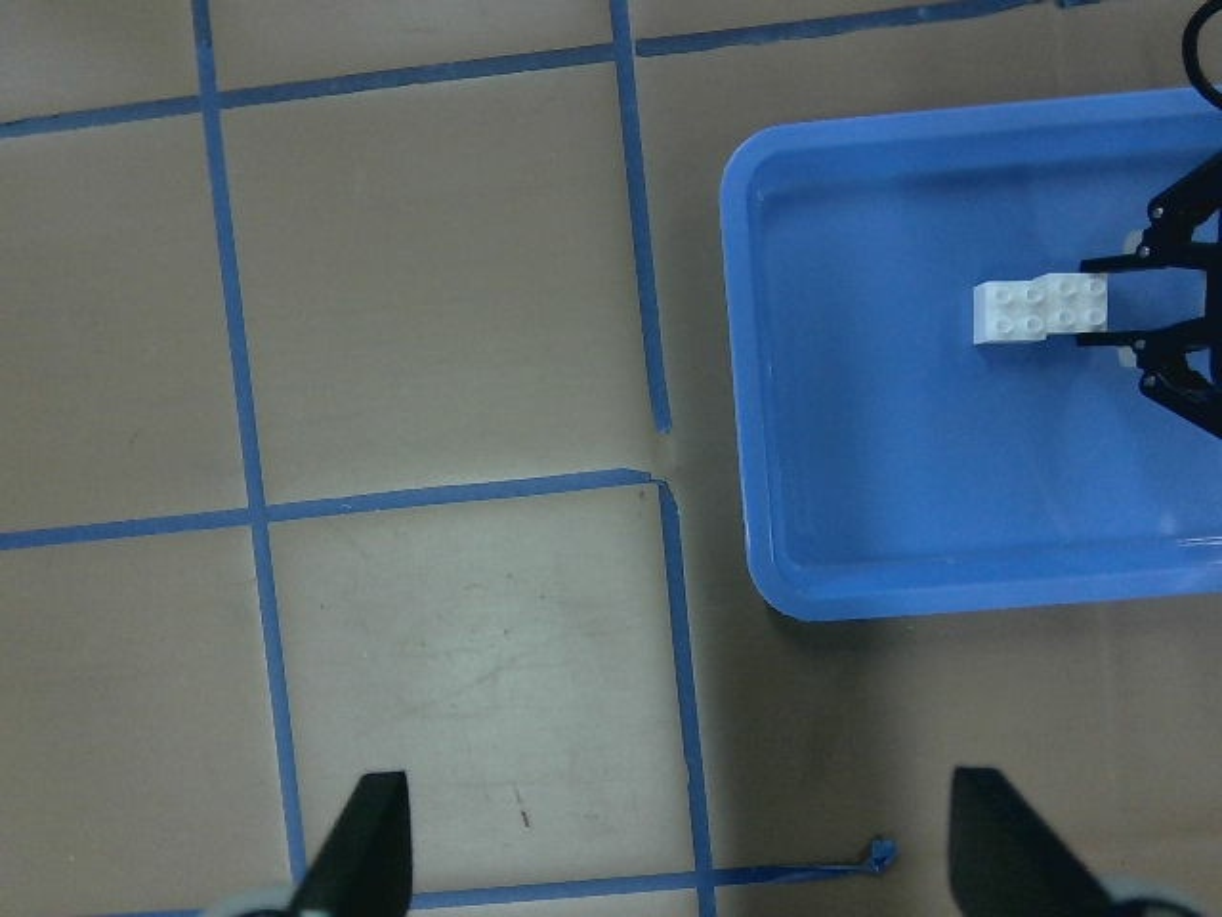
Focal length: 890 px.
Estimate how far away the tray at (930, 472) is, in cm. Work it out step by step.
Actual span ≈ 26.1 cm
Edges: (967, 109), (1004, 607)
Apparent span = √((1004 − 967)² + (607 − 109)²) = 499 px
Distance = focal length × actual span ÷ apparent span = 890 × 26.1 ÷ 499 = 46.6 cm
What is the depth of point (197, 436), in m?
0.52
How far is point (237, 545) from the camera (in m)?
0.52
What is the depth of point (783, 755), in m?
0.51
